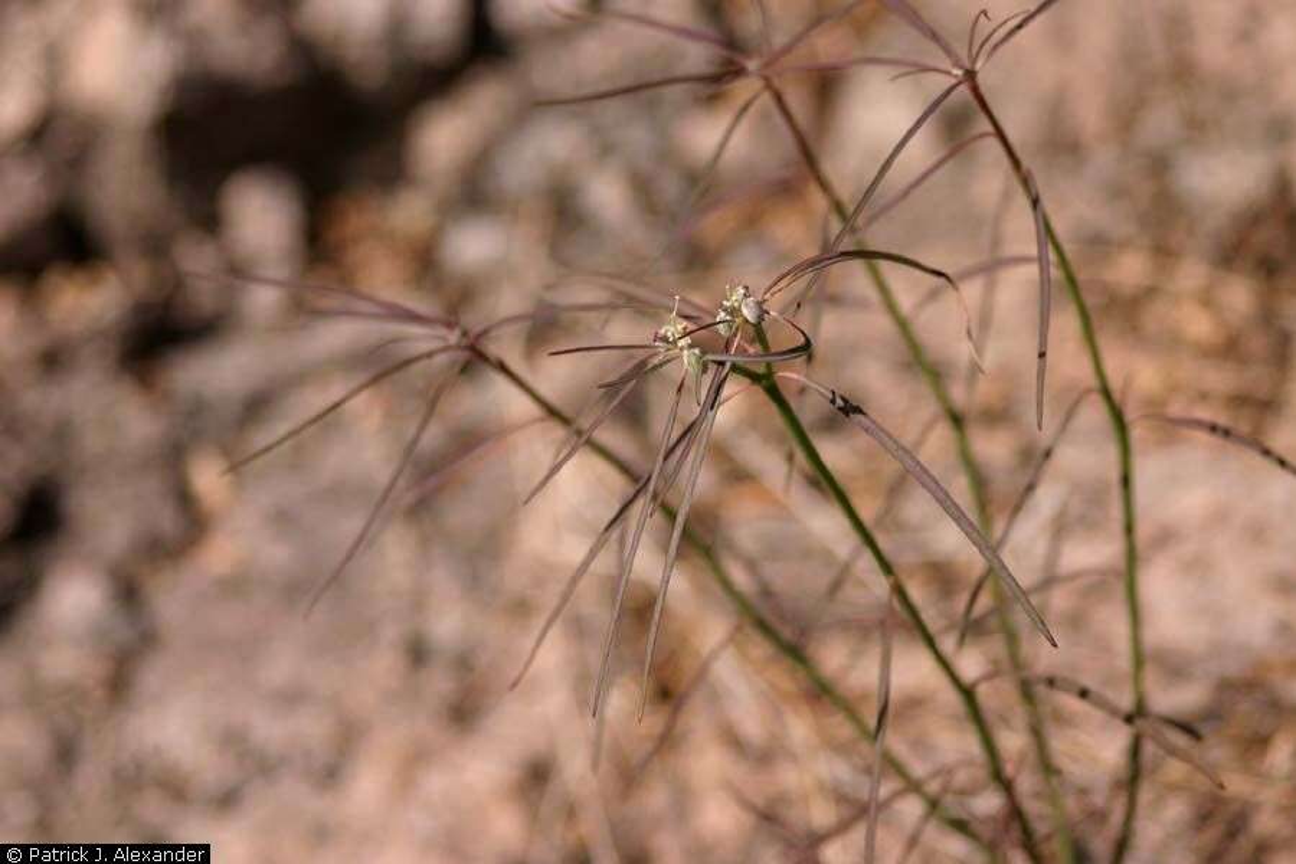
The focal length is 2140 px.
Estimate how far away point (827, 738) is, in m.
0.513
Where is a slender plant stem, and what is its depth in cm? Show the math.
Location: (755, 617)
Opposite edges: (478, 349), (984, 850)
Size in pixels = sqrt((984 - 478)**2 + (850 - 349)**2) = 712 px
Real size ~ 13.6 cm
Distance = focal length * real size / size in pixels = 2140 * 13.6 / 712 = 40.9 cm
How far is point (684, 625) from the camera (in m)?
0.563
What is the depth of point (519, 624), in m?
0.579
